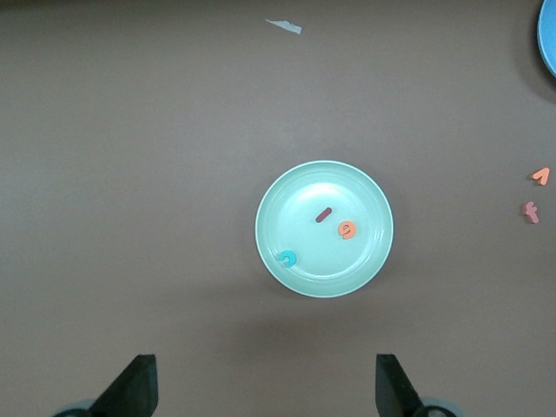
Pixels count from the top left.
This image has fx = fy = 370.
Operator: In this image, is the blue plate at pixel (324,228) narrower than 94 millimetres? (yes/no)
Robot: no
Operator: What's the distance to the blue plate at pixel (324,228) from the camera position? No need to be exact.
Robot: Somewhere near 55 centimetres.
